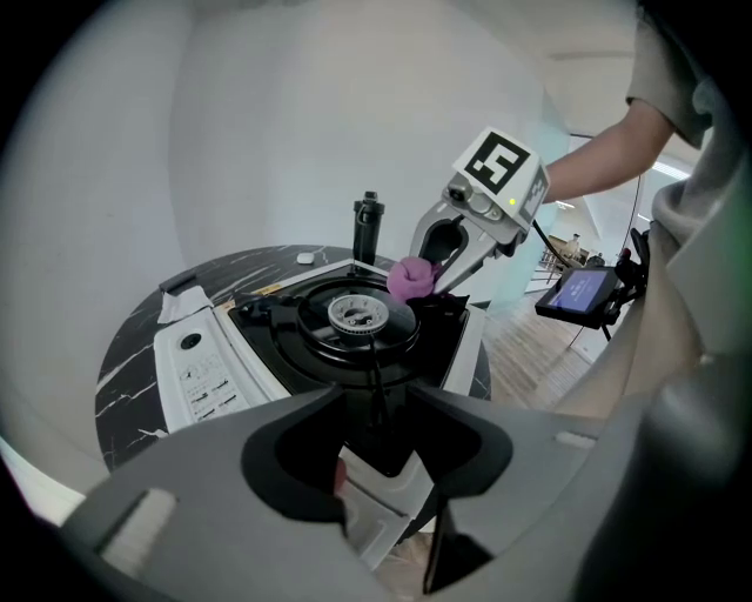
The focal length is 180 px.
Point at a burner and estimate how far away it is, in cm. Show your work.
Location: (355, 314)
Endpoints: (328, 315), (388, 315)
Size in the image = 388 − 328 = 60 px
Physical size ≈ 6.5 cm
Distance = focal length × physical size ÷ size in the image = 180 × 6.5 ÷ 60 = 19.5 cm
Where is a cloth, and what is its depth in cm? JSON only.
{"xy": [410, 279], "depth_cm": 19.0}
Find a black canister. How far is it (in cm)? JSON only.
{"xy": [370, 227], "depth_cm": 47.4}
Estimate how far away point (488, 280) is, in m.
1.748
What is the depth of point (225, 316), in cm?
15.5
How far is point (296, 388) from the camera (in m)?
0.108
